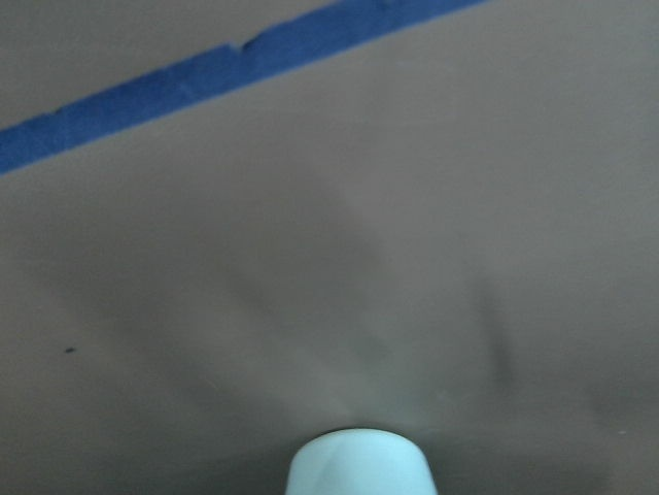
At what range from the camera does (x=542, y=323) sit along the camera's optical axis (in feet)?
0.513

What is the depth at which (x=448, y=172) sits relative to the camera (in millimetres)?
121

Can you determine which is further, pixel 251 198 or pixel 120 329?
pixel 120 329

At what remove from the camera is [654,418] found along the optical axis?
0.194 metres

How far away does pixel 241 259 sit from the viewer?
0.452 feet

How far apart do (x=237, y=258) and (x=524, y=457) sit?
0.162 metres

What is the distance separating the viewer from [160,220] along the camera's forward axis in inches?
5.07

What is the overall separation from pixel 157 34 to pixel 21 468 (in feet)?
0.685

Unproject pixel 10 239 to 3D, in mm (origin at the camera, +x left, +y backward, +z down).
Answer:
(88, -132, -3)

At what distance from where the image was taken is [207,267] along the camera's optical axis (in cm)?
13.9

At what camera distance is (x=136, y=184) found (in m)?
0.121

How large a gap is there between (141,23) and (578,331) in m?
0.154

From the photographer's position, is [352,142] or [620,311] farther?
[620,311]

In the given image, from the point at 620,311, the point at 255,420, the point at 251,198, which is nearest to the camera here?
the point at 251,198

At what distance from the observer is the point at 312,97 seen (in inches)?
4.26

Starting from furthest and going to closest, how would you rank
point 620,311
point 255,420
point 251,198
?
point 255,420
point 620,311
point 251,198

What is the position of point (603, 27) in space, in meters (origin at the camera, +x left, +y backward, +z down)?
(-0.057, -0.100, -0.047)

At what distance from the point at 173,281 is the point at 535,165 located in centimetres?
10.5

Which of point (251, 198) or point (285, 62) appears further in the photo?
point (251, 198)

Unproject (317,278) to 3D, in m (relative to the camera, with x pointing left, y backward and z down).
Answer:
(0.004, -0.143, 0.009)

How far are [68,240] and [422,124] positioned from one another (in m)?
0.100

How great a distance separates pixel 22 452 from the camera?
203mm
